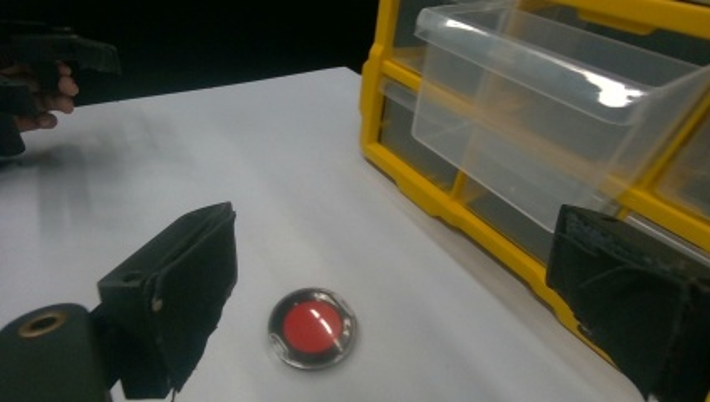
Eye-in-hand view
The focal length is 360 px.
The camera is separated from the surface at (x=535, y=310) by 0.29 m.
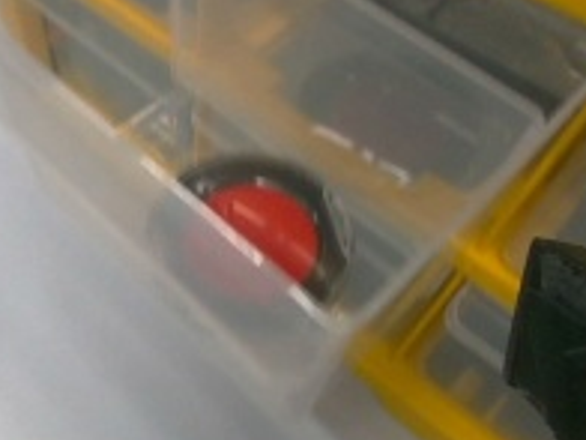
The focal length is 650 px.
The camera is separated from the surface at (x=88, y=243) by 0.33 m.
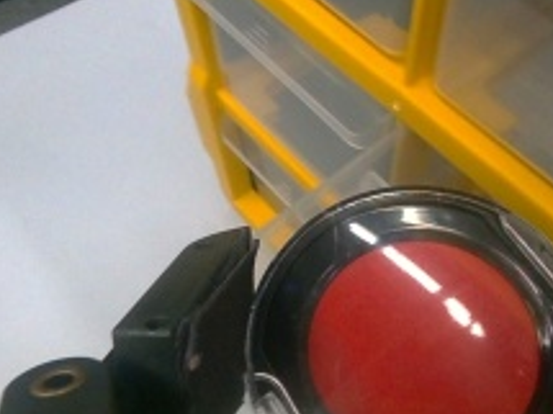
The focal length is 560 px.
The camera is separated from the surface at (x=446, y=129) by 0.16 m.
